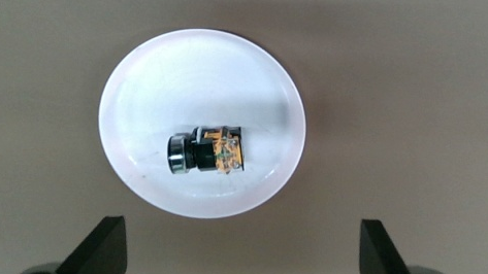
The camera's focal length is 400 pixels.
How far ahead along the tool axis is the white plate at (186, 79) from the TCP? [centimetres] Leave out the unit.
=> 20.4
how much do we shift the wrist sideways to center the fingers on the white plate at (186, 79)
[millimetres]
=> left 65
